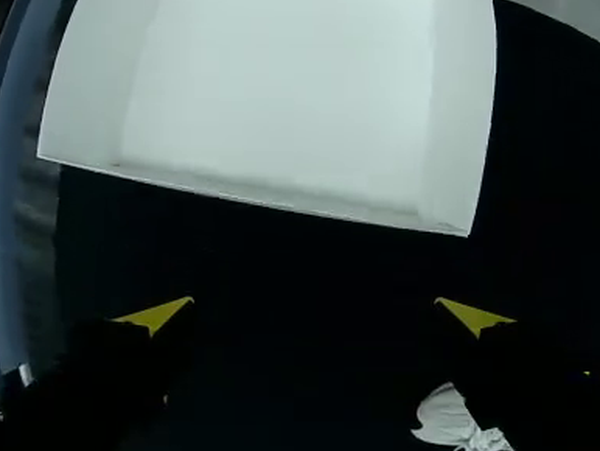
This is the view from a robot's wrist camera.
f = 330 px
Question: In terms of depth, which comes first from the camera: pixel (232, 412) or pixel (241, 3)?
1. pixel (232, 412) 2. pixel (241, 3)
Answer: 2

Question: What is the depth value of pixel (201, 64)?
1. 28.4 in 2. 6.5 in 3. 13.6 in
Answer: 3

Question: Farther one, pixel (114, 84) or pixel (126, 195)?
1. pixel (126, 195) 2. pixel (114, 84)
Answer: 1

Question: distance from camera to pixel (219, 160)?
1. 3.0 in 2. 5.0 in 3. 14.1 in 4. 8.4 in
Answer: 3

Question: Quick one: depth of pixel (549, 34)?
1. 5.0 in 2. 7.7 in 3. 11.8 in
Answer: 3

Question: How far is pixel (549, 34) to pixel (219, 160)?
1. 18.9 in 2. 5.4 in 3. 10.1 in 4. 2.9 in
Answer: 1

